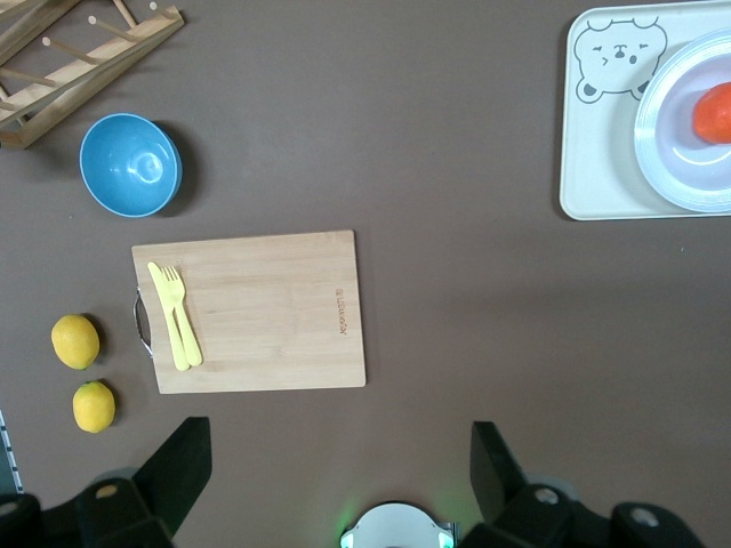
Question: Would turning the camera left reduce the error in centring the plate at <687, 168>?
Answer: No

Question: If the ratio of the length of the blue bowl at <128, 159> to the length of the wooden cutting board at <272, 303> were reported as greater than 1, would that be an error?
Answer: Yes

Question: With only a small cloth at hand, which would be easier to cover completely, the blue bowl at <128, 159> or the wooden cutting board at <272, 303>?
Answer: The blue bowl

